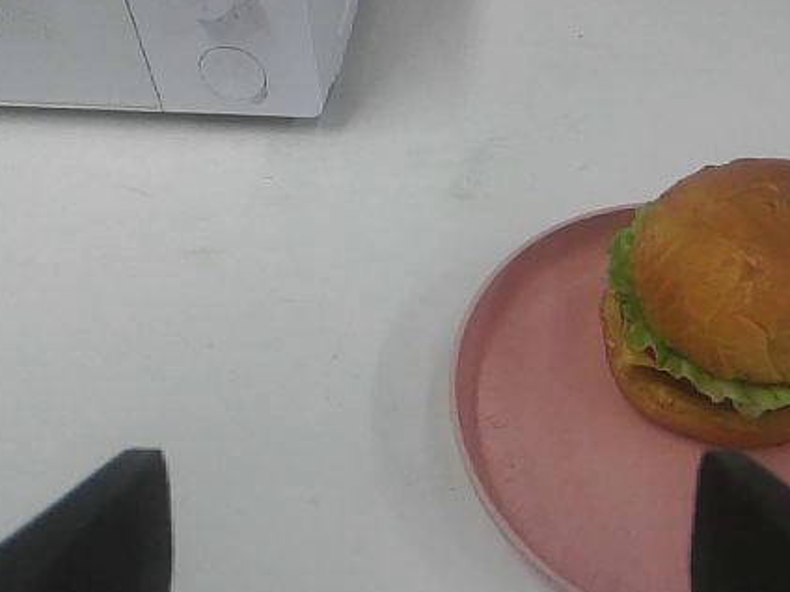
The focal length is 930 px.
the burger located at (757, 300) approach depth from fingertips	8.0 in.
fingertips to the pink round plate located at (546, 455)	11.1 in.
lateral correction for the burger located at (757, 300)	Right.
